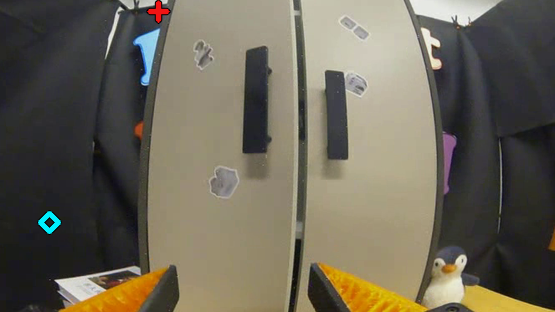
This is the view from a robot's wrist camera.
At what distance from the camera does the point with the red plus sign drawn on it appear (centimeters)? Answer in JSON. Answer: {"answer_cm": 78.5}
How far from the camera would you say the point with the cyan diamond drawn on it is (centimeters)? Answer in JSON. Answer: {"answer_cm": 48.1}
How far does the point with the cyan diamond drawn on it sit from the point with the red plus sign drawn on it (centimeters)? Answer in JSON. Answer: {"answer_cm": 88.6}
